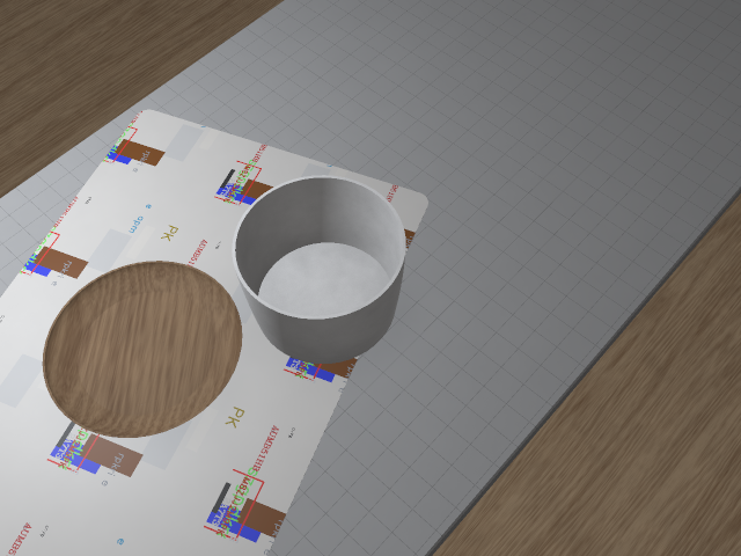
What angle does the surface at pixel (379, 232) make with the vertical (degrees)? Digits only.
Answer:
4
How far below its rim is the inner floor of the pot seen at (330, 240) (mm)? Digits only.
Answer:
104
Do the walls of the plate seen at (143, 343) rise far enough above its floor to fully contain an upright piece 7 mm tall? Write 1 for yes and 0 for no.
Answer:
1
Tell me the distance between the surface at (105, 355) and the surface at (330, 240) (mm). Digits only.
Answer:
263
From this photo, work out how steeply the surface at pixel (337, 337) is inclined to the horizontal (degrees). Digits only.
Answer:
86
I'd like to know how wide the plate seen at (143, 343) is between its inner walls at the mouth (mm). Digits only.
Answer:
193
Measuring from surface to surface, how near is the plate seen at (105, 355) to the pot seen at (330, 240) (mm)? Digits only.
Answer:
14
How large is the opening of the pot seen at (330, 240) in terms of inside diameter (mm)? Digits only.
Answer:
158
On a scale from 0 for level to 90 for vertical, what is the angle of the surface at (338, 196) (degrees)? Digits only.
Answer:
87
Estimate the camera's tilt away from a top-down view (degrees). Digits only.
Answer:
32
